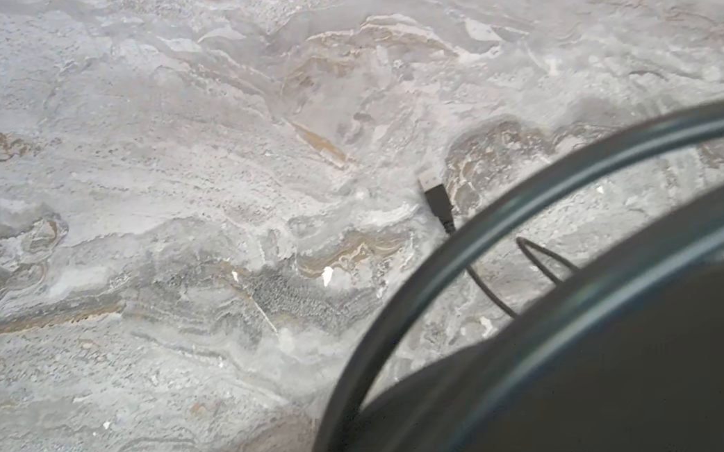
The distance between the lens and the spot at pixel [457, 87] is 15.8 inches.
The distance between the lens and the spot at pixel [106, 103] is 12.6 inches.
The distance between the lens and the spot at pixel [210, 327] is 11.3 inches.
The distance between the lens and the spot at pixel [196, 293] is 11.5 inches.
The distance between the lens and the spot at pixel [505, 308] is 13.5 inches.
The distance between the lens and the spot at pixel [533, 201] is 3.0 inches.
